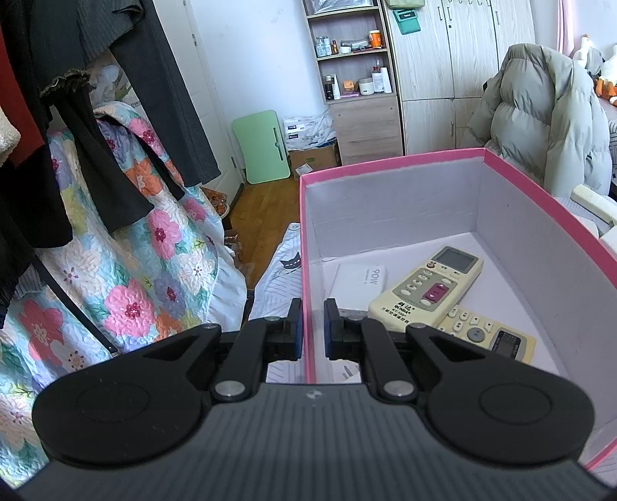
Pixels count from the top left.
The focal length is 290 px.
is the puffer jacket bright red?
no, the puffer jacket is a pale grey.

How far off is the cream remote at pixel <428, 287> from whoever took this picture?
225 millimeters.

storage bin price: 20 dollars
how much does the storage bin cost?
the storage bin costs 20 dollars.

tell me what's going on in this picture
a black gripper is at the edge of a white bin with pink trim holding a couple of remotes, in a room with hanging clothes, a floral fabric, shelves and a puffer jacket.

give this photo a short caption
gripper at a pink-trimmed bin of remotes

